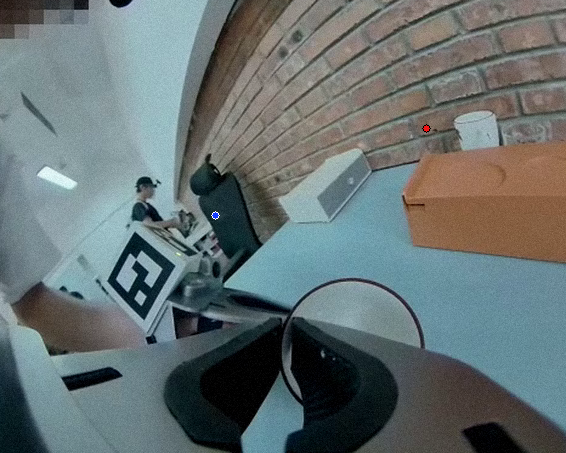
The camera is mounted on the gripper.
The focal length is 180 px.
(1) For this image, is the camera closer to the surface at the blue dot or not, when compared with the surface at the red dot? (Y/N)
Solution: N.
